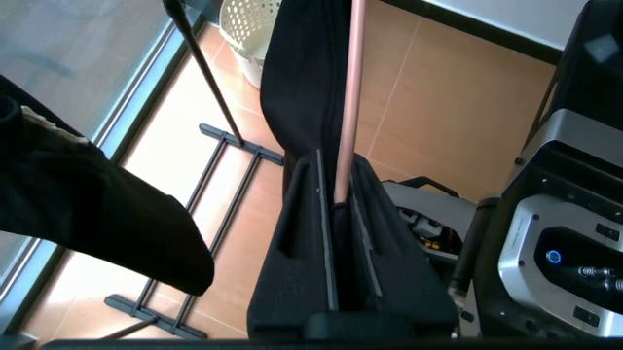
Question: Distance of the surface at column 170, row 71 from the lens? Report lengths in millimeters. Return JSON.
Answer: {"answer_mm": 1408}

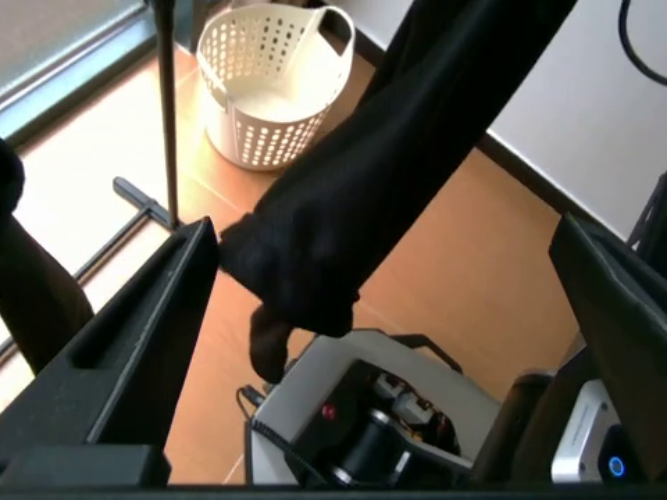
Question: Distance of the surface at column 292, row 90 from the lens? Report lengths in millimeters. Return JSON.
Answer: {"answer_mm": 1448}

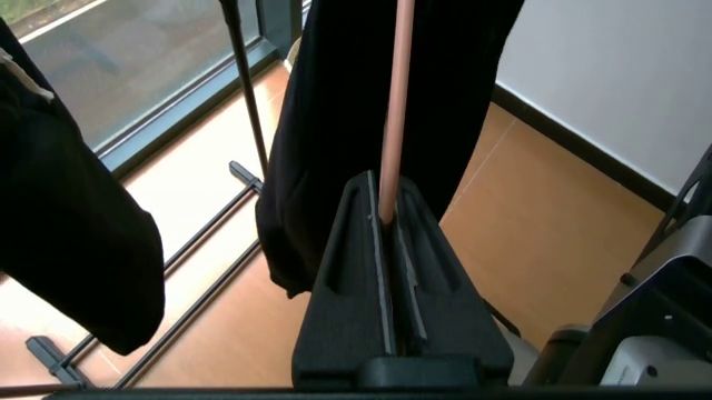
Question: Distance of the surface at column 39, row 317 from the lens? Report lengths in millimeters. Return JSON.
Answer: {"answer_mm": 1039}

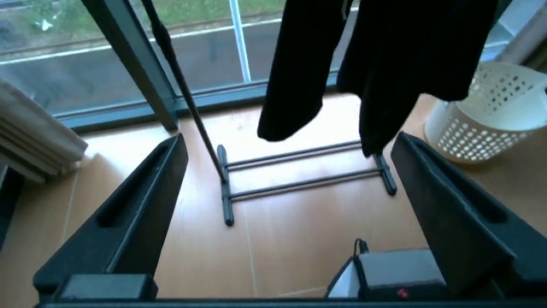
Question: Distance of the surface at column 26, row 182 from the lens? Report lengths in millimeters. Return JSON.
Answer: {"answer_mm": 1424}

